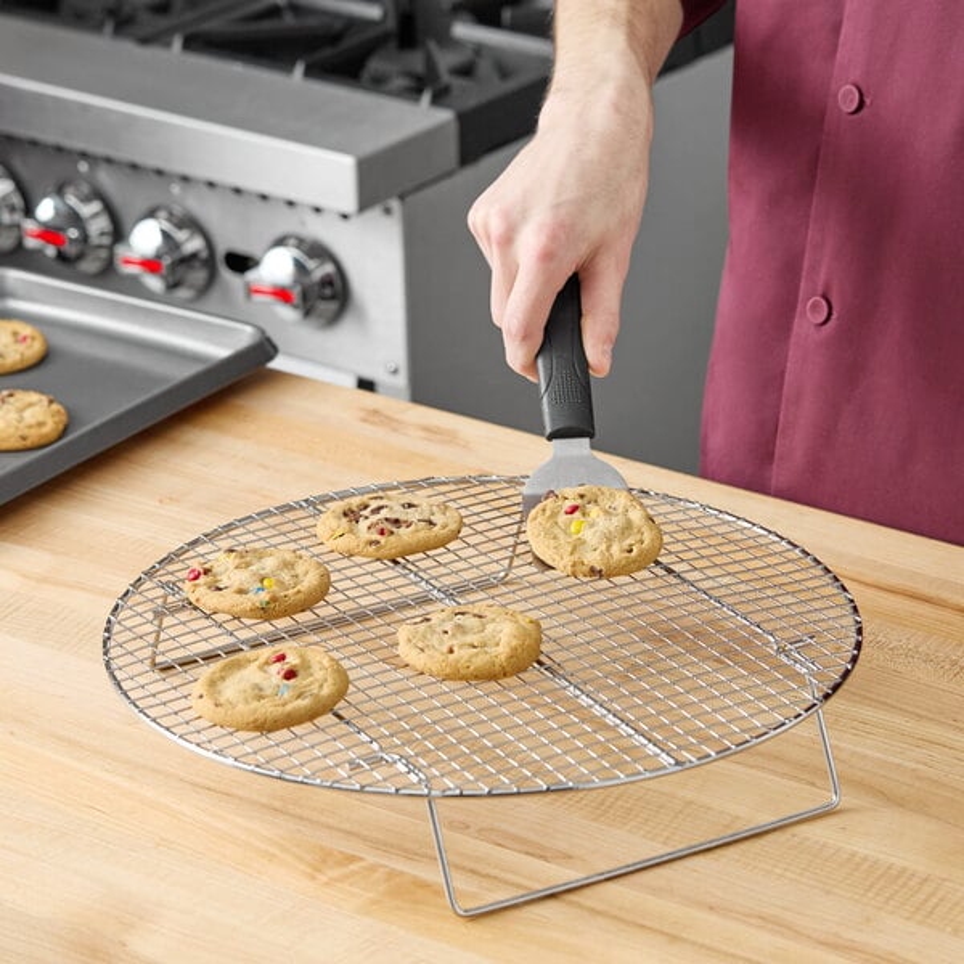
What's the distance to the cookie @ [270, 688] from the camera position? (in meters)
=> 1.26m.
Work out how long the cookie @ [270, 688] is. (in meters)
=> It measures roughly 0.08m.
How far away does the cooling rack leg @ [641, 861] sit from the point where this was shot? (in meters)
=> Somewhere near 1.22m.
